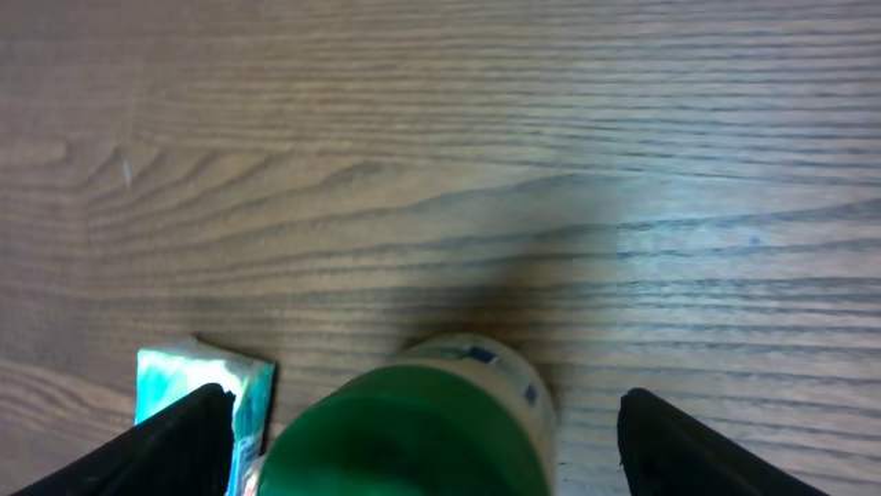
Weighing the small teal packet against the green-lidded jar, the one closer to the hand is the green-lidded jar.
